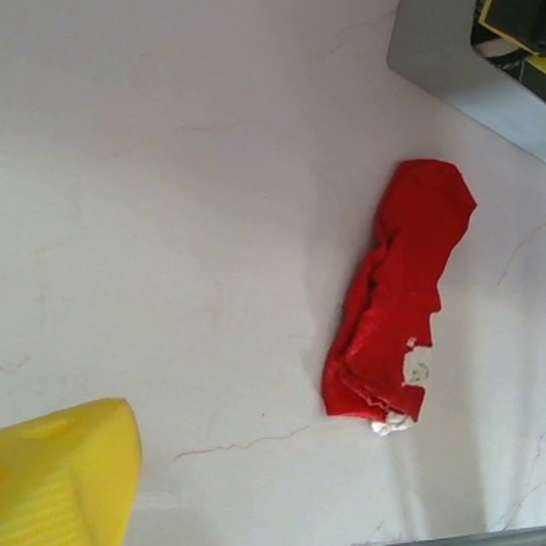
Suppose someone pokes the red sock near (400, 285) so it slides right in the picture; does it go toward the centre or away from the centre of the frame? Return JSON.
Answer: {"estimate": "away from the centre"}
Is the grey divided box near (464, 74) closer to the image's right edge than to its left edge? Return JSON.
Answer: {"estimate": "yes"}
